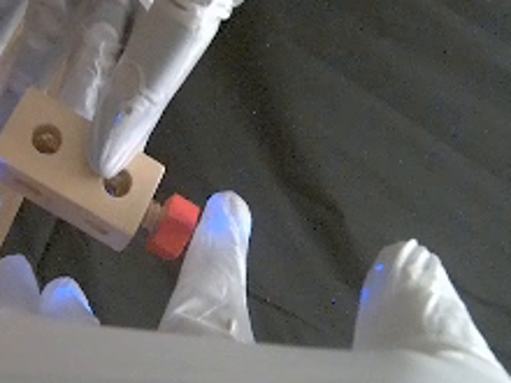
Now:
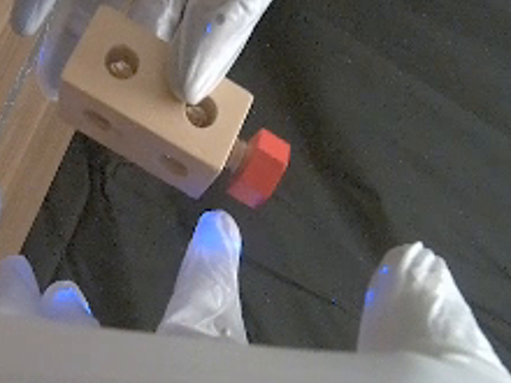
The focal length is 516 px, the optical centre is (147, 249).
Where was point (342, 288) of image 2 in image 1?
[305, 303]
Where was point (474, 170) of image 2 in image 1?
[433, 189]
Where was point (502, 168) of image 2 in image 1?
[459, 187]
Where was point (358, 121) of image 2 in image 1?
[323, 141]
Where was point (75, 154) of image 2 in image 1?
hidden
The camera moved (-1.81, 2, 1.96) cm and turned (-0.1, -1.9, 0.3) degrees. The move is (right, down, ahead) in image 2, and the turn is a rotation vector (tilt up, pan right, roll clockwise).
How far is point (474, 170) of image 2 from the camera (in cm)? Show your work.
In image 1: (433, 189)
Lens distortion: small, but non-square pixels can throw off triangulation
Estimated depth ≈ 80.6 cm
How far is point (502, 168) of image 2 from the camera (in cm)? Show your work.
In image 1: (459, 187)
Lens distortion: small, but non-square pixels can throw off triangulation
Estimated depth ≈ 81.3 cm
